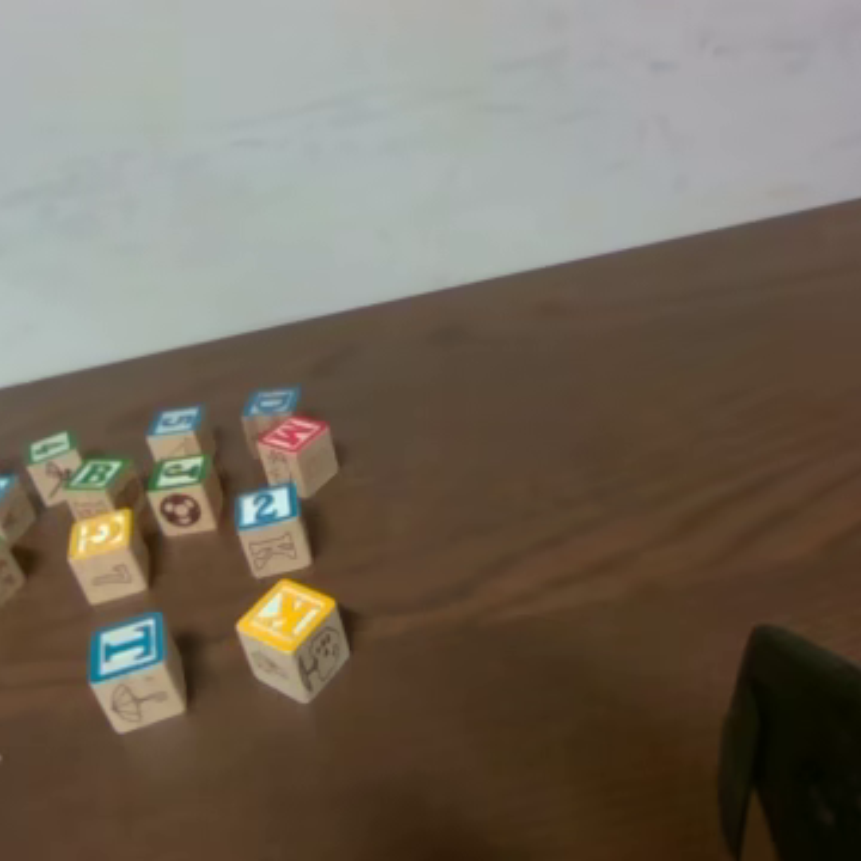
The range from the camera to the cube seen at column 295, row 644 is 28.8 centimetres.
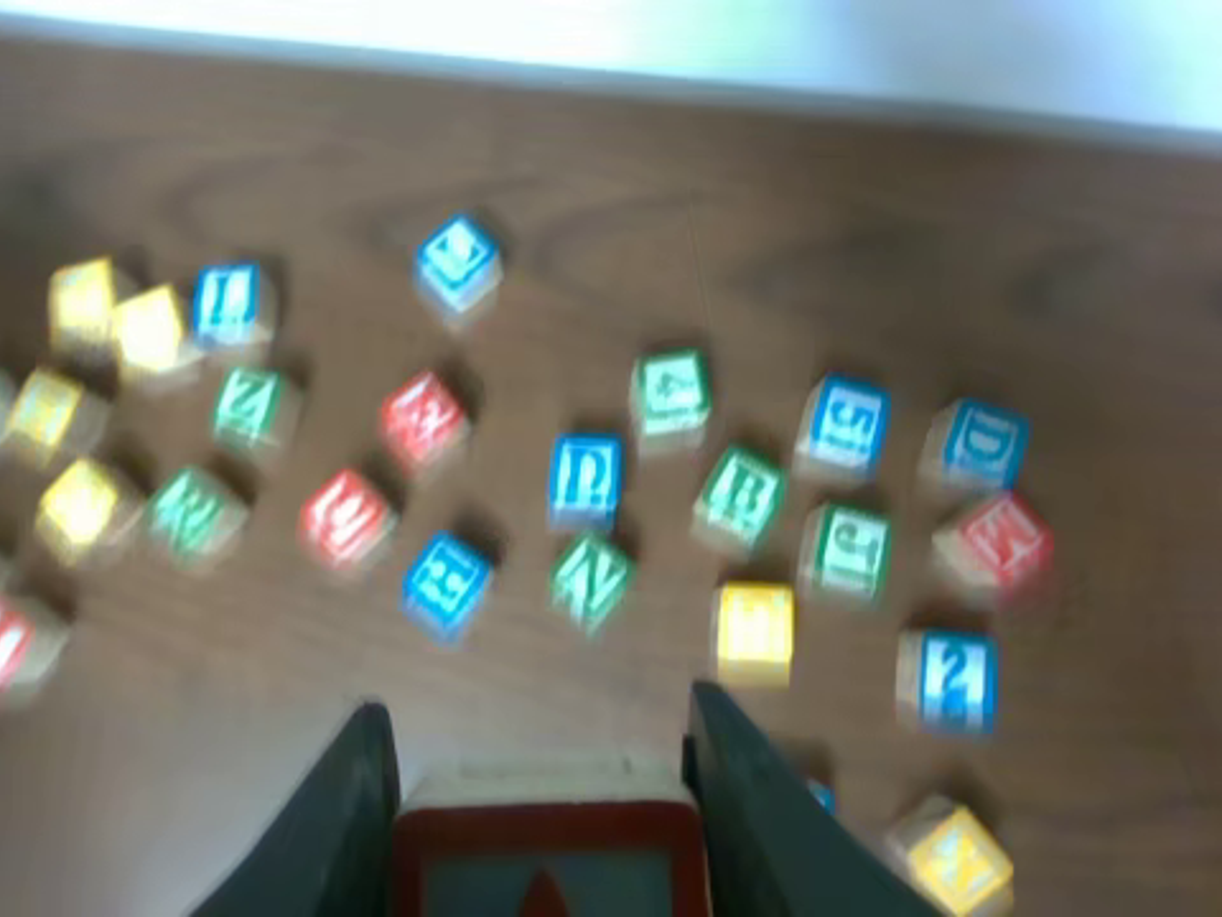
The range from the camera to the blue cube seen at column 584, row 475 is 37.0 centimetres.
